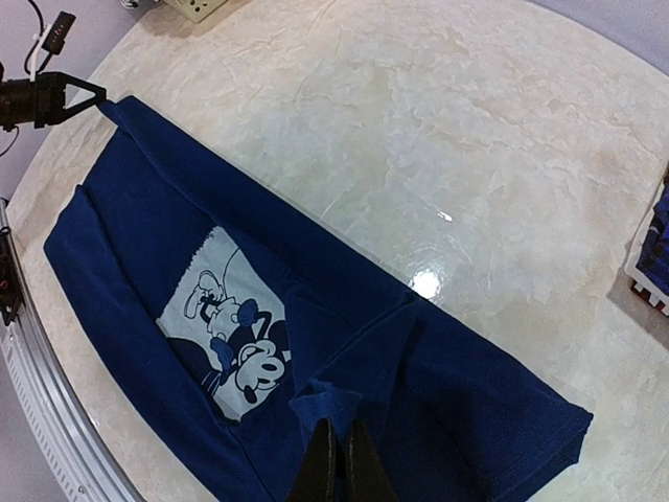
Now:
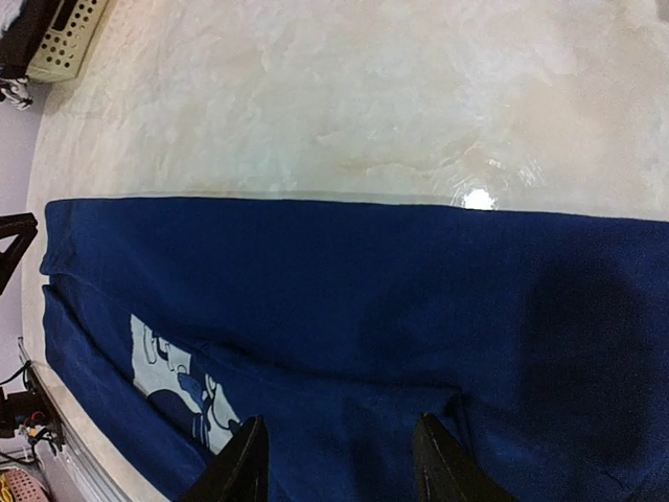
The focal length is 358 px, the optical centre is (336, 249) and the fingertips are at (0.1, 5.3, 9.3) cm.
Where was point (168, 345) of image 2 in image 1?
[216, 314]
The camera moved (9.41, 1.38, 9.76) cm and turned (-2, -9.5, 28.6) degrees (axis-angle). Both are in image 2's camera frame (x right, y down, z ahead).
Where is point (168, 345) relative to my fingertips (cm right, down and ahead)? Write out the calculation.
In image 1: (216, 314)
Lens distortion: too large to triangulate
Depth by eye ≈ 21.7 cm
Right of the camera ≈ -11.3 cm
Down from the camera ≈ 6.5 cm
From the fingertips = (right, down, depth) - fingertips = (-11.3, 6.5, 21.7) - (0.1, 5.3, 9.3) = (-11.4, 1.2, 12.4) cm
Between the fingers? no
